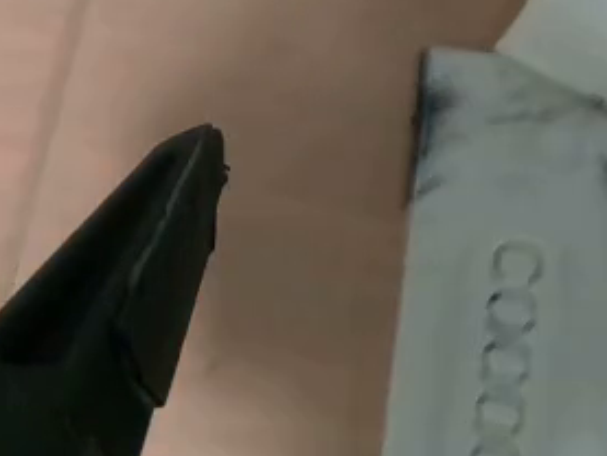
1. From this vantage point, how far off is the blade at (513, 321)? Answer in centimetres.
Approximately 11.3 centimetres.
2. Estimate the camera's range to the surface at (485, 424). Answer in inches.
Approximately 4.4 inches.
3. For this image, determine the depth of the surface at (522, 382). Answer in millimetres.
Approximately 112 millimetres.
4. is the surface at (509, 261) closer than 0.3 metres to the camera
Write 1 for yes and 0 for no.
1
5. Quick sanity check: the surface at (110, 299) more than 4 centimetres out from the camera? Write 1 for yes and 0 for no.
1
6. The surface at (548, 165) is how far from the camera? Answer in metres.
Approximately 0.114 metres.
